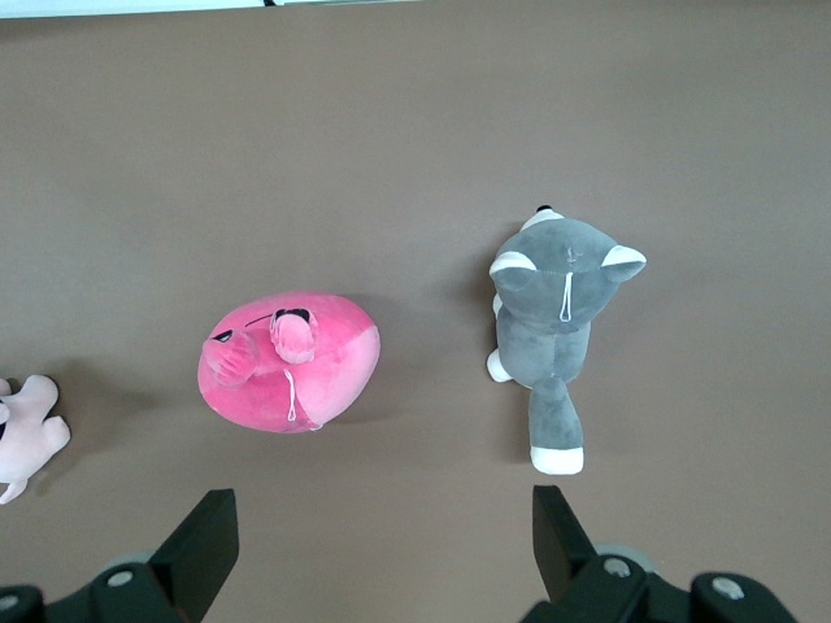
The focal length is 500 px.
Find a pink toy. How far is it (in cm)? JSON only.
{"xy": [288, 361], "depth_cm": 43.7}
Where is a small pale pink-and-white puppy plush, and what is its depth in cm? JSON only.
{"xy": [22, 434], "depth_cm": 55.4}
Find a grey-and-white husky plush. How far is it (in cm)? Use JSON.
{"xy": [556, 318], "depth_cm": 47.3}
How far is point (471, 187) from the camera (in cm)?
60.3
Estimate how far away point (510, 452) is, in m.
0.614
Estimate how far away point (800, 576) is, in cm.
61.7
